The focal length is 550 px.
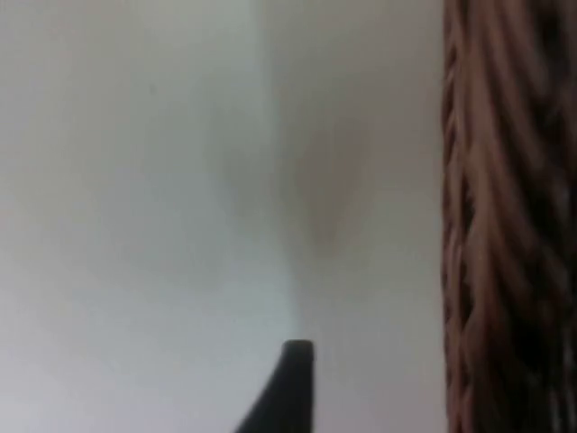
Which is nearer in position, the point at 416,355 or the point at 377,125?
the point at 377,125

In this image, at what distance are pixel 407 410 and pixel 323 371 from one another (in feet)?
0.11

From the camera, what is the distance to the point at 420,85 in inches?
5.95

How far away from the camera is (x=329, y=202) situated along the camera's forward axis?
0.511 feet

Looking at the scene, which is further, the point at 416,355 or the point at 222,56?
the point at 416,355

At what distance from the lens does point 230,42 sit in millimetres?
137

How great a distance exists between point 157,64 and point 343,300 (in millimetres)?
84

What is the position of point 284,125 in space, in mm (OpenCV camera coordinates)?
(-2, -27, 146)

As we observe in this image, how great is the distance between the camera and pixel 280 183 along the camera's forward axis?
0.15m

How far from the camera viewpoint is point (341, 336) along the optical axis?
169 millimetres

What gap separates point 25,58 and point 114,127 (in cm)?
2.4

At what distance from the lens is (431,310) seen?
6.83 inches

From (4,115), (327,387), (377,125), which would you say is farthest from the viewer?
(327,387)

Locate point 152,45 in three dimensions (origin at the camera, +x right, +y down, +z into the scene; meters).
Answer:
(-0.033, -0.043, 0.133)

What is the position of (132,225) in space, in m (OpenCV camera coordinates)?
(-0.042, 0.000, 0.146)

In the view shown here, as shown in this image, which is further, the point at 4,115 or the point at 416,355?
the point at 416,355

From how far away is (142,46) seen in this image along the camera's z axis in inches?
5.23

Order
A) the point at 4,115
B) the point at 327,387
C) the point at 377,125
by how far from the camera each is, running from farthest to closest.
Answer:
the point at 327,387 → the point at 377,125 → the point at 4,115

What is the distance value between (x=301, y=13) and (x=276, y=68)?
0.56 inches

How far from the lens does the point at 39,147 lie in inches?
5.34

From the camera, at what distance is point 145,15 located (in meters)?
0.13

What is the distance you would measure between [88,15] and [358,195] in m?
0.08

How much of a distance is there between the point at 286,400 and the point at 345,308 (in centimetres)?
5.3
